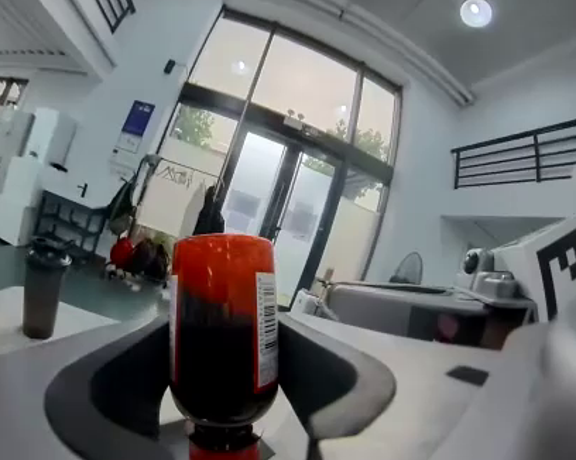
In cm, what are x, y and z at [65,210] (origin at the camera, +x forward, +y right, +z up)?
(160.3, -254.8, 17.8)

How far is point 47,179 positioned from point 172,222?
65.15 inches

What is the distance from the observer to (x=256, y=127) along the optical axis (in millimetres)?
2791

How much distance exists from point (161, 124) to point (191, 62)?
1086 millimetres

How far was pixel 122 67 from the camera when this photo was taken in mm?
1743

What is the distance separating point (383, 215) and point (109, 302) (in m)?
3.962

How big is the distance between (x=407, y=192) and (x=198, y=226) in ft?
10.358

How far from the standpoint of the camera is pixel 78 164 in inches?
66.15

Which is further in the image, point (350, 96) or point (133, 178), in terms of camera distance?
point (350, 96)

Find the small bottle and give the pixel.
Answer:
[225, 339]

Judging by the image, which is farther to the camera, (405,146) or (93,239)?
(405,146)

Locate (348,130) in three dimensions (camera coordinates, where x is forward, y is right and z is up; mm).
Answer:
(3350, 1034, 1573)

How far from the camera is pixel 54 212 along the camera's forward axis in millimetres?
1539

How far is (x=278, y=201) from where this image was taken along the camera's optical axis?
3003mm

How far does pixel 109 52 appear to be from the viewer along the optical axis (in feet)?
4.742

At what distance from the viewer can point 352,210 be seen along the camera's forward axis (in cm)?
347.3

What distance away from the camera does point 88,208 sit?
5.003 feet
